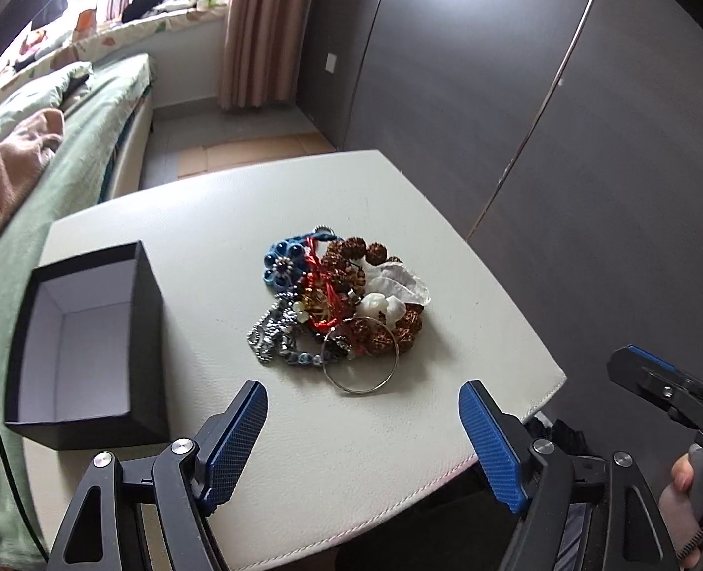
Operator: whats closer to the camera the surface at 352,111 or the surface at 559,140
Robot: surface at 559,140
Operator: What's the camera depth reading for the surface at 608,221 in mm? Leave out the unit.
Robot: 386
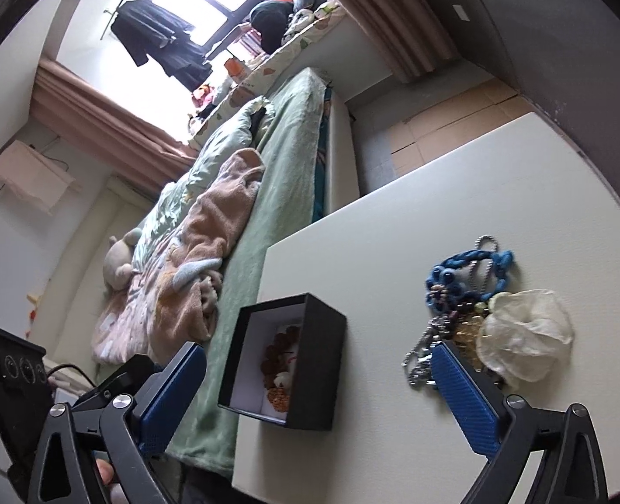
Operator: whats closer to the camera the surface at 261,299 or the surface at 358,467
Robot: surface at 358,467
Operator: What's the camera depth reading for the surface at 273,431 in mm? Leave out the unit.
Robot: 234
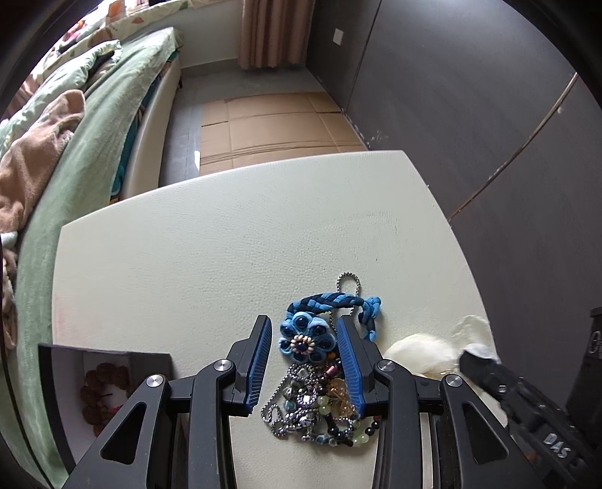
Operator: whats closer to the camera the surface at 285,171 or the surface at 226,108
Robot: surface at 285,171
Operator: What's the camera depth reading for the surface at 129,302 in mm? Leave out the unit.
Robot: 150
